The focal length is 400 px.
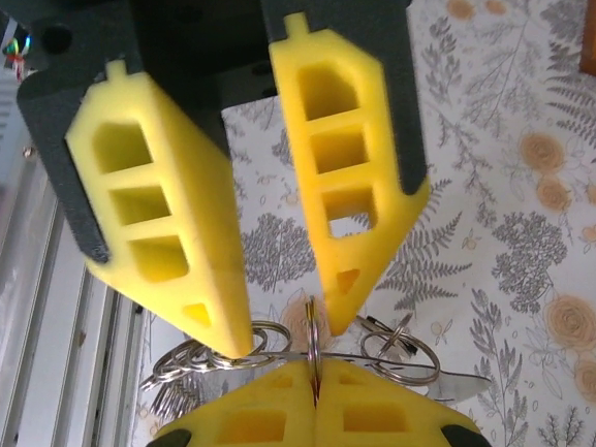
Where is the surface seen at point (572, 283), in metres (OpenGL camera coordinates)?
(0.211, -0.046, -0.300)

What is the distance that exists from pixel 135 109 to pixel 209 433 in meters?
0.06

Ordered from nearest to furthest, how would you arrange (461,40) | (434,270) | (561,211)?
1. (434,270)
2. (561,211)
3. (461,40)

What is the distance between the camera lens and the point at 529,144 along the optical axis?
0.35m

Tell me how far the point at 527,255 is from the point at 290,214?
0.19 m

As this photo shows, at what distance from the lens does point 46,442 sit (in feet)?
0.81

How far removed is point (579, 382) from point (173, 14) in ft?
1.08

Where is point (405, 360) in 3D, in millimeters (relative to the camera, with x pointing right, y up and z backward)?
(74, -94, -273)

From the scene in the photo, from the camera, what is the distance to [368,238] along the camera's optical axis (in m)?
0.08

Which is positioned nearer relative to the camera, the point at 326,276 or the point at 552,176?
the point at 326,276

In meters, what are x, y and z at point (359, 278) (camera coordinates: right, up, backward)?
(0.013, -0.011, -0.084)

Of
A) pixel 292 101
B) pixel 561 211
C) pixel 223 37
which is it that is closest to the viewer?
pixel 292 101

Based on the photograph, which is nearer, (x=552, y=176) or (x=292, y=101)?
(x=292, y=101)

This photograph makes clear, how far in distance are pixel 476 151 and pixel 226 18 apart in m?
0.30

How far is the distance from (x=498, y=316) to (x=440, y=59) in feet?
0.80

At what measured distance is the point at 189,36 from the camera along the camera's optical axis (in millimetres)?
99

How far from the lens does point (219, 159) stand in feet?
0.40

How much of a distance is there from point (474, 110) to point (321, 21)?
330mm

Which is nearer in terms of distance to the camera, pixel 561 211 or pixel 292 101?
pixel 292 101

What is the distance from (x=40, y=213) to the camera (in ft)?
0.99

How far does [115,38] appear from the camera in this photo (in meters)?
0.08

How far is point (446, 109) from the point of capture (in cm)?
35.8

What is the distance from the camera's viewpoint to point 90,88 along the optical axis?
0.08m
